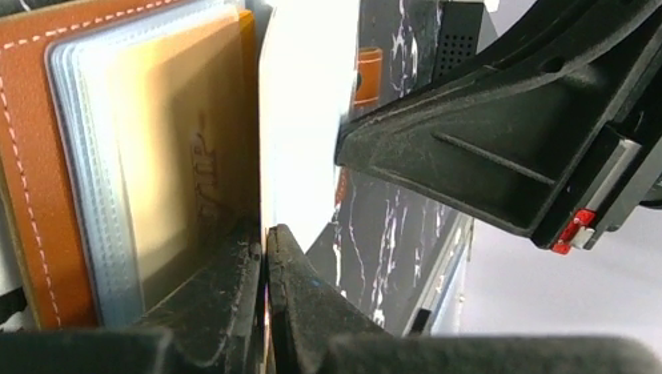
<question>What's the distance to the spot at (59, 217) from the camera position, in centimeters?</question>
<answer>10.0 cm, roughly.</answer>
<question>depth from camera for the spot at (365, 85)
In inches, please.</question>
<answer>8.9 in, roughly.</answer>
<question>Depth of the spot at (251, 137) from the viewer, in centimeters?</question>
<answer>Roughly 15.1 cm.</answer>
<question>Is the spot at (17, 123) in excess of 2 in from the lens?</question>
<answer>Yes</answer>
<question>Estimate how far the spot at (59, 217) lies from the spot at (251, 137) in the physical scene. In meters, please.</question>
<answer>It comes to 0.060 m.</answer>
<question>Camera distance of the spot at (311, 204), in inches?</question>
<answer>About 7.8 in from the camera.</answer>
